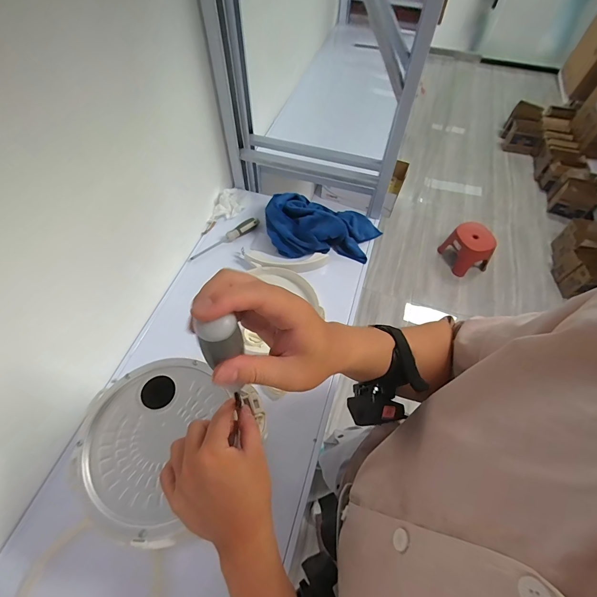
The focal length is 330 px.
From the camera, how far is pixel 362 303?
1.858m

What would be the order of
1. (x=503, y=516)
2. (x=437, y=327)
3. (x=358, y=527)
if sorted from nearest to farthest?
(x=503, y=516) < (x=358, y=527) < (x=437, y=327)

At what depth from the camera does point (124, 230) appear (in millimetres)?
728

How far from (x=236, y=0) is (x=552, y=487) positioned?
87.8 cm

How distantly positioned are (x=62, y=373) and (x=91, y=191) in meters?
0.383

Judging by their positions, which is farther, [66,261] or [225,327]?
[66,261]

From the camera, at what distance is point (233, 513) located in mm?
298

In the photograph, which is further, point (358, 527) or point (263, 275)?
point (263, 275)

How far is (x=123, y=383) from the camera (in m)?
0.402

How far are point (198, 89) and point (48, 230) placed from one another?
0.425 m

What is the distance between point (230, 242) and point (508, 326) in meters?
0.612

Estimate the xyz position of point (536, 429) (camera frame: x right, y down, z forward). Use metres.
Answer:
(0.158, 0.087, 0.217)

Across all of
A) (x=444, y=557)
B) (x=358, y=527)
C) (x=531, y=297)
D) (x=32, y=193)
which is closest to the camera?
(x=444, y=557)

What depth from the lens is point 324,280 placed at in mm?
805

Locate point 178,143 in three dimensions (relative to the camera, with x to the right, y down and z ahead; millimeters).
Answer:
(-263, -338, 712)

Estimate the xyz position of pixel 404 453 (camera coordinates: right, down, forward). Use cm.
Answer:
(10.7, 15.6, 32.9)

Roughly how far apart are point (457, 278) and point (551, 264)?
654 millimetres

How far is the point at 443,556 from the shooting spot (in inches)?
8.49

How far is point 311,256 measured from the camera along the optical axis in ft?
2.414

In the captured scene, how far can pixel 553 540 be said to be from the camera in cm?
16.9

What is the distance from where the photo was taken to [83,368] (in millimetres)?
699

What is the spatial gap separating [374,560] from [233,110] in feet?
2.795
